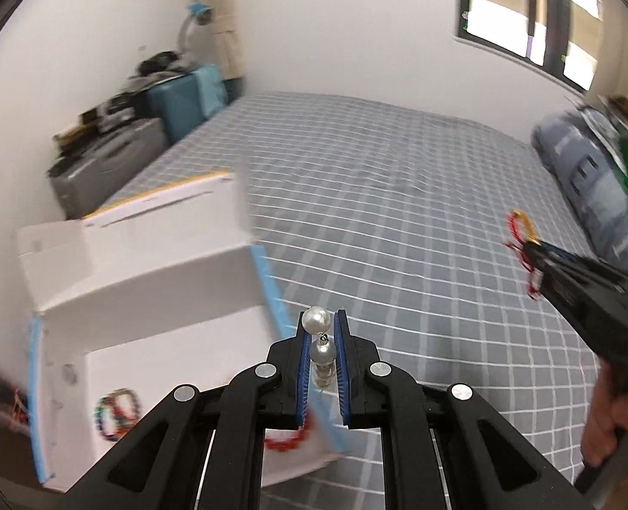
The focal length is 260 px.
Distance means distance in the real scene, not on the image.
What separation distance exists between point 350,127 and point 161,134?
70.3cm

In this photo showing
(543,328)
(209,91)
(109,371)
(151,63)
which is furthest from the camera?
(209,91)

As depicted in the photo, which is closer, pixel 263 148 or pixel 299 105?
pixel 263 148

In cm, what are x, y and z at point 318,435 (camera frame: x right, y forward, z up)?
(0.3, 24.4, -20.2)

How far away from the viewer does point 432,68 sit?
80.4cm

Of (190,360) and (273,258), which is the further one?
(273,258)

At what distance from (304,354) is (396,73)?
1173 mm

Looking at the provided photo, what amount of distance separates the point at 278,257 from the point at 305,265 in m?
0.049

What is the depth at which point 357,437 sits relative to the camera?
242mm

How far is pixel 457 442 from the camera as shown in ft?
0.151

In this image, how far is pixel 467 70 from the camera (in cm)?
74.7

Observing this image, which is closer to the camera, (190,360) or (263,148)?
(190,360)

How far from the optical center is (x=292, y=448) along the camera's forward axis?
232 millimetres

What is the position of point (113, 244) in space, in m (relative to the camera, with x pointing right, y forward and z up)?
(-0.397, 0.410, 0.022)

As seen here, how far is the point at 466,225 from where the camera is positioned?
0.521m

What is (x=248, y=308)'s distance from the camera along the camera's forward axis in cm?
35.9

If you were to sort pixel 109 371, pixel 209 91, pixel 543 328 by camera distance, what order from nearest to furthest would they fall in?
pixel 109 371 < pixel 543 328 < pixel 209 91

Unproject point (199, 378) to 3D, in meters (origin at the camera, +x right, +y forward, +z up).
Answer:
(-0.146, 0.285, -0.156)

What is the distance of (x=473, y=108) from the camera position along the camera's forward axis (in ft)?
2.797

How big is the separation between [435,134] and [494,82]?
0.423 meters

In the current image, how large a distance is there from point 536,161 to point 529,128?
7.59 inches

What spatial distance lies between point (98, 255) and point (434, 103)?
49.52 inches

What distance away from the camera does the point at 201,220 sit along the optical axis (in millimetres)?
467
